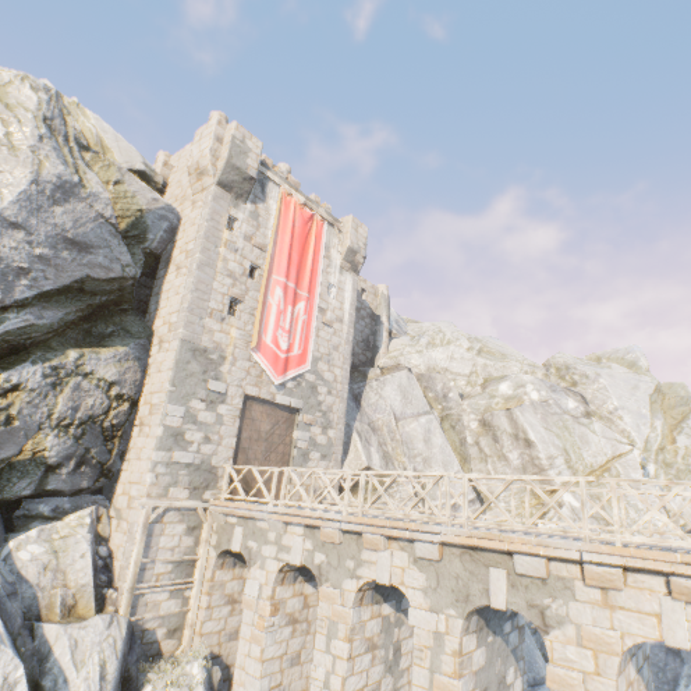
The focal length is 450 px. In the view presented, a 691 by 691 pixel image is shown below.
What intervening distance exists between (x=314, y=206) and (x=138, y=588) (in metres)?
17.1

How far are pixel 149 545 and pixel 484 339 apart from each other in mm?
28718

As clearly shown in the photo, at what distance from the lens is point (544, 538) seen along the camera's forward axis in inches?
339

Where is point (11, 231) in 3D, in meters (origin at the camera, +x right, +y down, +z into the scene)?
(-8.87, -3.04, 12.63)

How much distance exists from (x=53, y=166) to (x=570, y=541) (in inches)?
670

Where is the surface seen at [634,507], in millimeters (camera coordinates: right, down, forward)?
(15209, 8522, 22334)

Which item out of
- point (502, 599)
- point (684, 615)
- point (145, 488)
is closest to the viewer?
point (684, 615)

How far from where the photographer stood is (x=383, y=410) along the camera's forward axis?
25707 millimetres

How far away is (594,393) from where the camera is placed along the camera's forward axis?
28.1m

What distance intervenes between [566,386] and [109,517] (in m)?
27.6

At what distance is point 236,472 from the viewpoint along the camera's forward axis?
17228mm

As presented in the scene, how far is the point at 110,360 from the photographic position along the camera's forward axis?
1550 cm

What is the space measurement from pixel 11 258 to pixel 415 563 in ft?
43.0

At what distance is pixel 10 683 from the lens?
9892 millimetres

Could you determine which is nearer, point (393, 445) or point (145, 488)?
point (145, 488)

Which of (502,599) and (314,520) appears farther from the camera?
(314,520)

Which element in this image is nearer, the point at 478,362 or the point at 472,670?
the point at 472,670

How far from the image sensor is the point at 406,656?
12.7m

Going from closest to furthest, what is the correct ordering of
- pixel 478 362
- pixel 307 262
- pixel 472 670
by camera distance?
pixel 472 670 < pixel 307 262 < pixel 478 362

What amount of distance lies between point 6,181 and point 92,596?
1163 cm

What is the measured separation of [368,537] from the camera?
11.3 metres

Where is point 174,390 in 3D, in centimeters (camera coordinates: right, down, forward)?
(-573, 154, 1564)

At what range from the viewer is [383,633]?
12.1m
